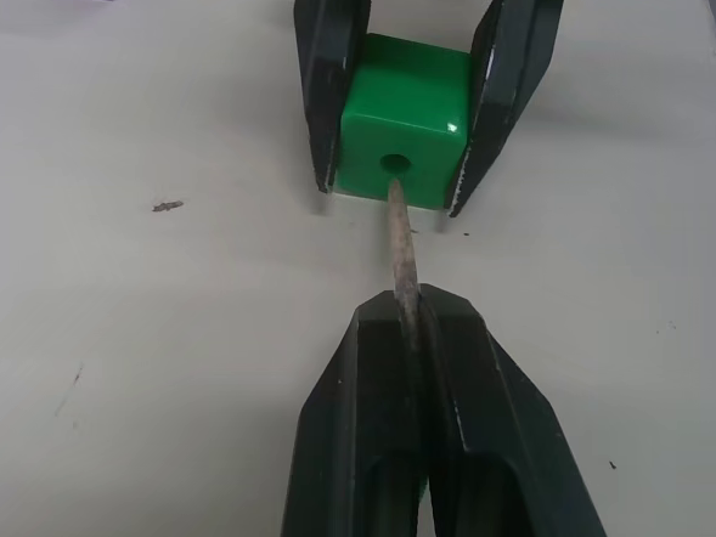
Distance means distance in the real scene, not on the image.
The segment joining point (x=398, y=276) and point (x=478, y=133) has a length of 0.037 m.
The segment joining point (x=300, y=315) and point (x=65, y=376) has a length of 0.052 m.
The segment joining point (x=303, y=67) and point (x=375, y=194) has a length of 0.037 m.
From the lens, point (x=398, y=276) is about 0.101 m away.
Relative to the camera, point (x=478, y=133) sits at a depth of 0.105 m.
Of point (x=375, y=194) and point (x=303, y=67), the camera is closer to point (x=303, y=67).
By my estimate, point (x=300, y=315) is 0.111 m from the camera.
